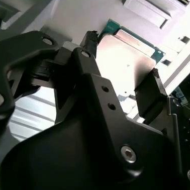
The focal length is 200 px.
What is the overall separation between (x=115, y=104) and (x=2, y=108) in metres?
0.043

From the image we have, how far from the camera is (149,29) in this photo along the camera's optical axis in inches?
9.74

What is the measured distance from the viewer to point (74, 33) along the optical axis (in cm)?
25.9

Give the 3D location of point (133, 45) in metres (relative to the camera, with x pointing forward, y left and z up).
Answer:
(0.138, -0.027, 0.034)

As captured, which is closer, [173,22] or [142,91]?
[142,91]

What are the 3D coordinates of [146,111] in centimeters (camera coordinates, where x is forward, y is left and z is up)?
(14.0, -3.6, -1.2)

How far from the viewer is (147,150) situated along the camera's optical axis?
0.271 feet

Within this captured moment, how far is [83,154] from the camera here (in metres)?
0.069

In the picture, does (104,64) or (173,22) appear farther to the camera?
(173,22)

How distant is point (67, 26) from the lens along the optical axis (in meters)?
0.253

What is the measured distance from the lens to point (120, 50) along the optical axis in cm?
13.8

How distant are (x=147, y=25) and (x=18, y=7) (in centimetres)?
15.9

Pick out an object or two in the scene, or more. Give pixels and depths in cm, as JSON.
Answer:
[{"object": "cpu", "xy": [128, 64], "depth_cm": 14.5}]

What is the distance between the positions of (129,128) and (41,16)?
15.1 cm

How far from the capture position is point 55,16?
247mm

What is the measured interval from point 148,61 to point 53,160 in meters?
0.107

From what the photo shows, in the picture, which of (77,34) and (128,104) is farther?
(128,104)

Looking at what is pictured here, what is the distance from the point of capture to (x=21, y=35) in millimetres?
102
